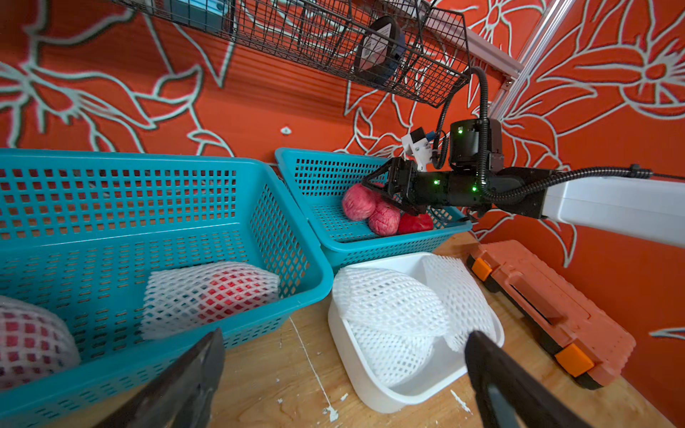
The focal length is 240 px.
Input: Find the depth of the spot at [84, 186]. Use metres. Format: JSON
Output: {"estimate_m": 0.282}
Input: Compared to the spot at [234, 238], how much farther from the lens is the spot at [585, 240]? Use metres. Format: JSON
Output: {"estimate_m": 0.161}
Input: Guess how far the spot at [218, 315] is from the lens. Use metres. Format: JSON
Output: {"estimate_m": 0.240}
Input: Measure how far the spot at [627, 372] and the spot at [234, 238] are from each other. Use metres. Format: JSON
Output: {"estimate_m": 0.815}
